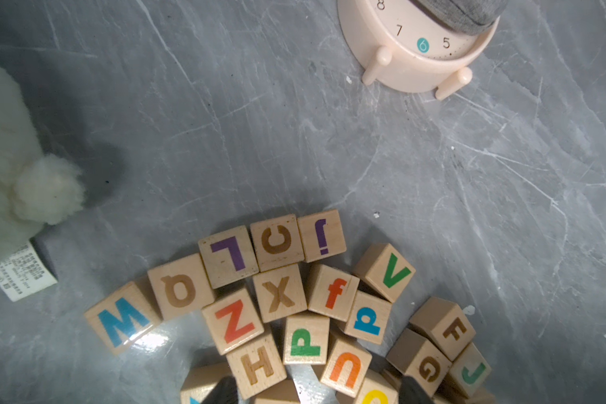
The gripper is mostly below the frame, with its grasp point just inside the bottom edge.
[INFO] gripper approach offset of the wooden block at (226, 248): 8 cm.
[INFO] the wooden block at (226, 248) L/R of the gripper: Left.
